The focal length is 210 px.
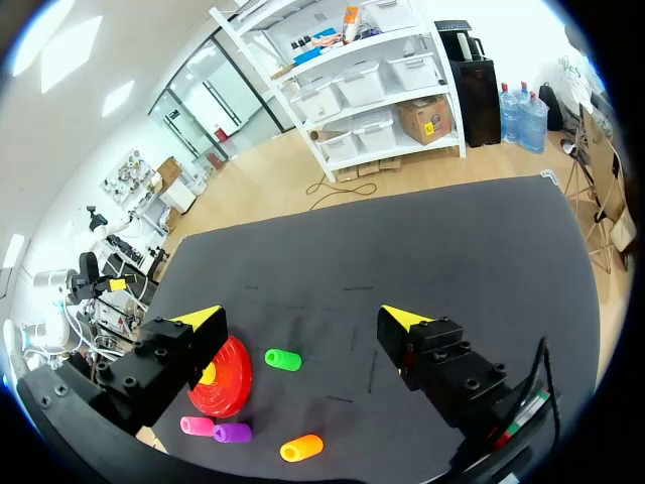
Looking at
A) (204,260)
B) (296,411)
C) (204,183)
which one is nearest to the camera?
(296,411)

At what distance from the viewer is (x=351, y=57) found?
1184 millimetres

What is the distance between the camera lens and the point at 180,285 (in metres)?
0.575

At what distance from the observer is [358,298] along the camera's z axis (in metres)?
0.293

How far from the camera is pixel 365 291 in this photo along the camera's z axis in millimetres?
294

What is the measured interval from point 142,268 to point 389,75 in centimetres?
360.8

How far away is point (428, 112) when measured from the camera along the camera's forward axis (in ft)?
3.340

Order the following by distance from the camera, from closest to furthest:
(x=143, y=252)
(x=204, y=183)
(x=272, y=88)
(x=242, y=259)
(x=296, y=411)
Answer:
1. (x=296, y=411)
2. (x=242, y=259)
3. (x=272, y=88)
4. (x=143, y=252)
5. (x=204, y=183)

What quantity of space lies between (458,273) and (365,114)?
4.880ft

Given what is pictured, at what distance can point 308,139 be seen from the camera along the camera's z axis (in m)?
1.455

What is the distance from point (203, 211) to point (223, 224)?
39.00 inches

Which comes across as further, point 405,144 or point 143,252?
point 143,252

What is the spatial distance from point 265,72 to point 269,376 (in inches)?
62.47

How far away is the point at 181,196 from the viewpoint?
3.431 meters

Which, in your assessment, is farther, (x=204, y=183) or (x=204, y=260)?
(x=204, y=183)

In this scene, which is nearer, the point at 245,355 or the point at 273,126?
the point at 245,355

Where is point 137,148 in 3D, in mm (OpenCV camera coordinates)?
(-3702, -1868, 3173)

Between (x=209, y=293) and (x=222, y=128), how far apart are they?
3952 millimetres

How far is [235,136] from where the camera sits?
3.622 metres

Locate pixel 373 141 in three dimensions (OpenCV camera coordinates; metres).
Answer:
(0.436, -0.645, 1.322)

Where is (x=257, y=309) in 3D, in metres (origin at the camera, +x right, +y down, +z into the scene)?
(-0.098, 0.137, 0.374)

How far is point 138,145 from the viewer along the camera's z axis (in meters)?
3.161

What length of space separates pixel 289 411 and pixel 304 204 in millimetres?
1640
